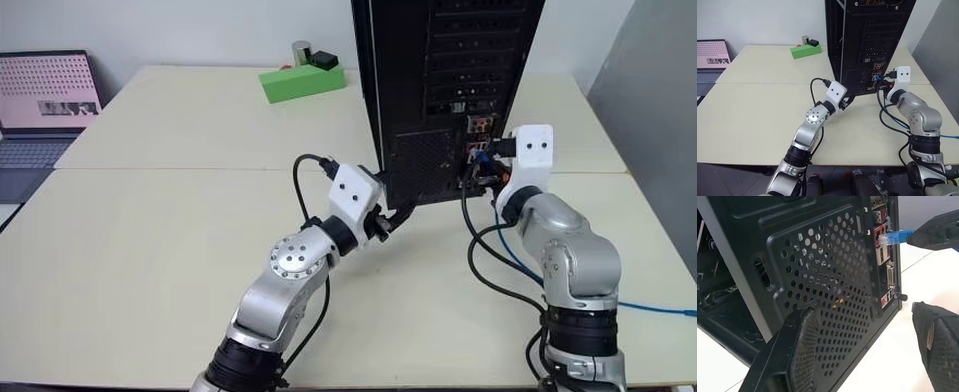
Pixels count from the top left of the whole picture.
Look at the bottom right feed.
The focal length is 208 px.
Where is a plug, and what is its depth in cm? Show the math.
Position in the image: (892, 238)
Endpoints: (878, 240), (907, 236)
Apparent size = √((907 − 878)² + (240 − 236)²) = 29 px
Real size ≈ 3.1 cm
Distance from the camera = focal length × real size ÷ apparent size = 208 × 3.1 ÷ 29 = 22.2 cm
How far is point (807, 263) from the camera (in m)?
0.147
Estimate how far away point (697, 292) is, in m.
0.385
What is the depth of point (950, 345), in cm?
6.6
